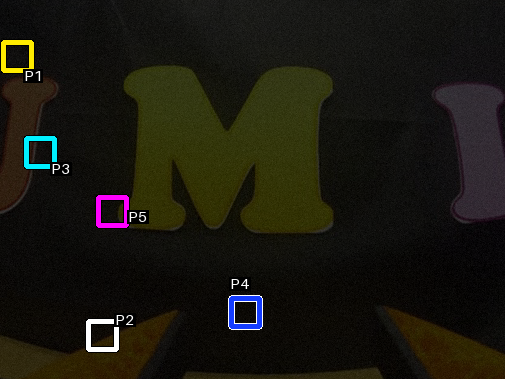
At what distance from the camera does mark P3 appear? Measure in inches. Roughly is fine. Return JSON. {"value_in": 24}
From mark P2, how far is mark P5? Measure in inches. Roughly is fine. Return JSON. {"value_in": 12}
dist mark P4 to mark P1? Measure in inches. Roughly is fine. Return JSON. {"value_in": 27}
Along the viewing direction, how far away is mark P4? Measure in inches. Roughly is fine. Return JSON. {"value_in": 26}
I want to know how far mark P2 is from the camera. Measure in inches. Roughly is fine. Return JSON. {"value_in": 27}
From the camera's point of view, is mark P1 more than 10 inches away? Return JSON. {"value": true}
